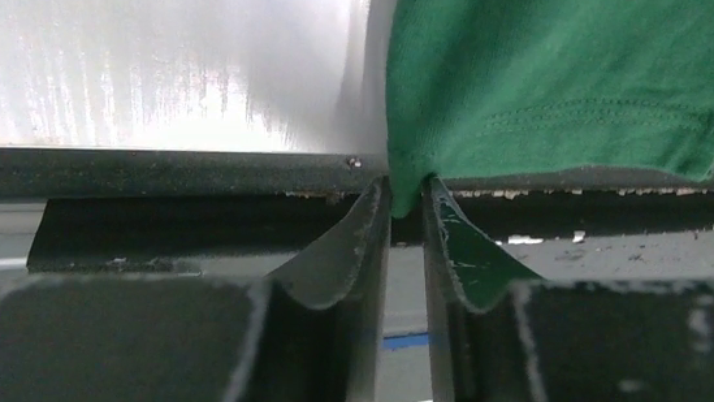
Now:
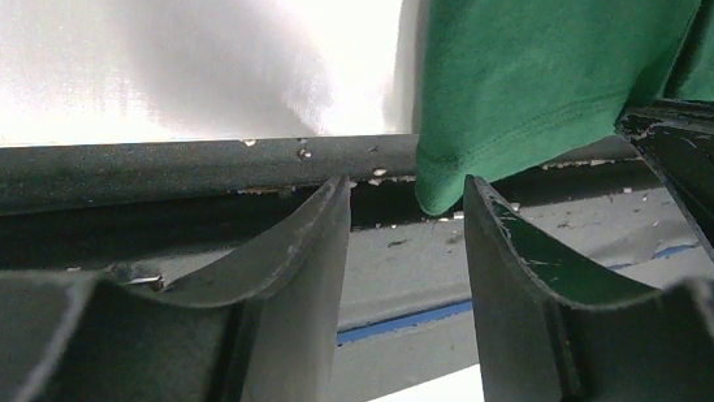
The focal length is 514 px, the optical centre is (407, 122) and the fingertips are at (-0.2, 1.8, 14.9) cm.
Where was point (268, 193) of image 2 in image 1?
[316, 197]
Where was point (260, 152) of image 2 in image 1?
[309, 159]
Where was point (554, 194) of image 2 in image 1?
[627, 225]
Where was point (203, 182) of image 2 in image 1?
[251, 183]
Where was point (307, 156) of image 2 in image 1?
[357, 165]
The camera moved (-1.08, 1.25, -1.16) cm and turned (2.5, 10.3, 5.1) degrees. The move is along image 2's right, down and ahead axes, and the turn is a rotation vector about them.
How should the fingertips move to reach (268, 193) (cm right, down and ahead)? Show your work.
In image 1: (316, 197)
Lens distortion: small
Without the rotation = (316, 197) rotated by (-2.5, -10.3, -5.1) degrees = (224, 237)
Parallax in x = 224 - 268 = -44 px
Pixels from centre = 224 - 407 = -183 px
Depth = (focal length * move right - pixels from centre * move ahead) / parallax = (514 * (-1.08) - (-183) * (-1.16)) / (-44) = (-555.12 - 212.28) / (-44) = -767.4 / (-44) = 17.4 cm
Right of the camera = (x - centre x) * depth / focal length = (268 - 407) * 17.4 / 514 = -4.7 cm
Down from the camera = (y - centre y) * depth / focal length = (193 - 122) * 17.4 / 514 = 2.4 cm
Offset = (right, down, depth) - fingertips = (-4.7, 2.4, 17.4) - (-0.2, 1.8, 14.9) = (-4.5, 0.6, 2.5) cm
Between the fingers? no
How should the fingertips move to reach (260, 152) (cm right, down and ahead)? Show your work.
In image 1: (309, 159)
Lens distortion: small
Without the rotation = (309, 159) rotated by (-2.5, -10.3, -5.1) degrees = (213, 198)
Parallax in x = 213 - 260 = -47 px
Pixels from centre = 213 - 407 = -194 px
Depth = (focal length * move right - pixels from centre * move ahead) / parallax = (514 * (-1.08) - (-194) * (-1.16)) / (-47) = (-555.12 - 225.04) / (-47) = -780.16 / (-47) = 16.6 cm
Right of the camera = (x - centre x) * depth / focal length = (260 - 407) * 16.6 / 514 = -4.7 cm
Down from the camera = (y - centre y) * depth / focal length = (152 - 122) * 16.6 / 514 = 1.0 cm
Offset = (right, down, depth) - fingertips = (-4.7, 1.0, 16.6) - (-0.2, 1.8, 14.9) = (-4.5, -0.8, 1.7) cm
Between the fingers? no
